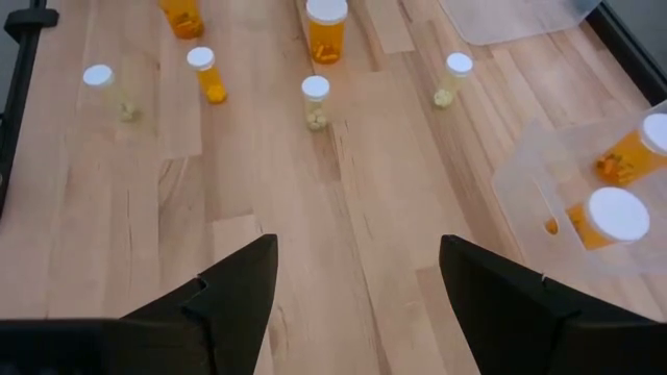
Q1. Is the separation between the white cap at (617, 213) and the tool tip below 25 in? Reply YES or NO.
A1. YES

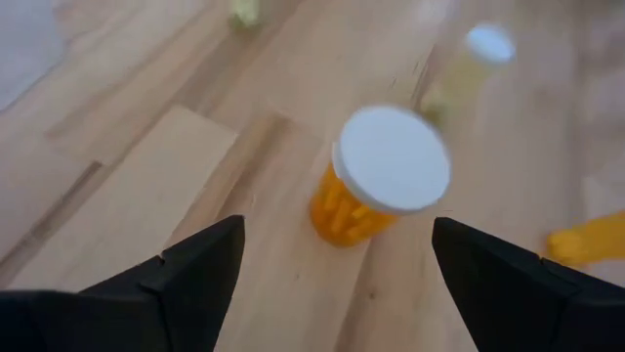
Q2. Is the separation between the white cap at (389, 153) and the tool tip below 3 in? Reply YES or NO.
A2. YES

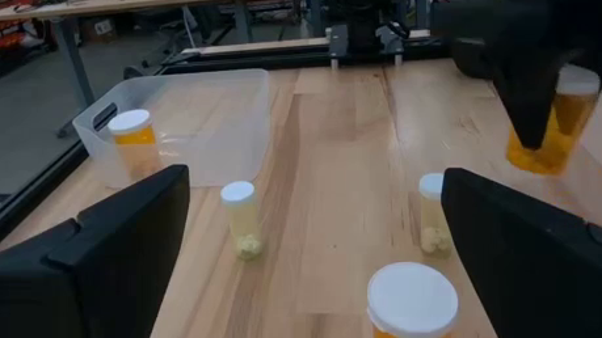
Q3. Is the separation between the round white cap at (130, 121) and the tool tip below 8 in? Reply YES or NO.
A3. NO

